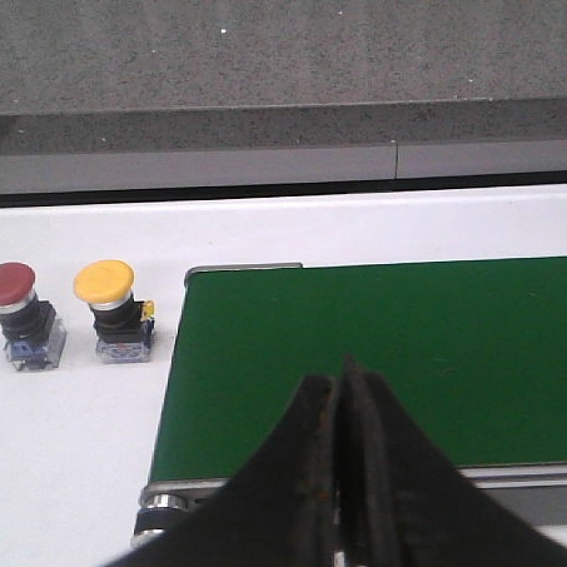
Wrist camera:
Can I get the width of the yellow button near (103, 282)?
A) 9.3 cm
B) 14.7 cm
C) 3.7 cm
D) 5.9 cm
C

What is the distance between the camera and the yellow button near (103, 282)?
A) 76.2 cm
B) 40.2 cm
B

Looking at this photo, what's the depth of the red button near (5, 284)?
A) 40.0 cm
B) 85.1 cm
A

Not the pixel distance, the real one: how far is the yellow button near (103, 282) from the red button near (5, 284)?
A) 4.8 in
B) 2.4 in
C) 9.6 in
B

